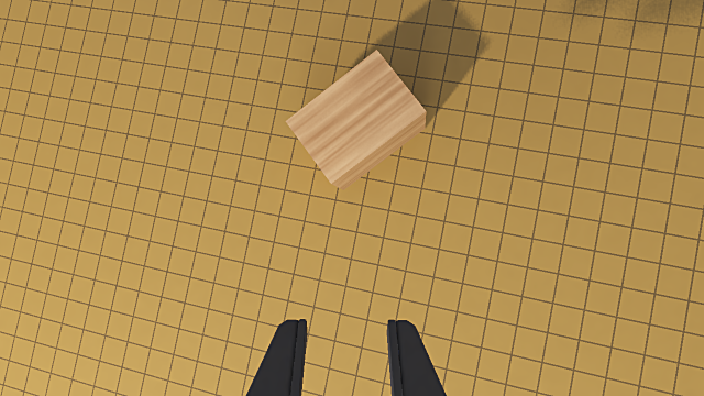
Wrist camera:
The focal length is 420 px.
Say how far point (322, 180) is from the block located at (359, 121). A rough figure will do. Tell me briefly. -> roughly 4 cm
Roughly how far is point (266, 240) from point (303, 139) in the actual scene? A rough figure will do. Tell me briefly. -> ~6 cm
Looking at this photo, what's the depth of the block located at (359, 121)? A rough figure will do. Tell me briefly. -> Depth: 17 cm.
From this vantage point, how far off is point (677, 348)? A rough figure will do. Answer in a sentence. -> Its depth is about 18 cm.
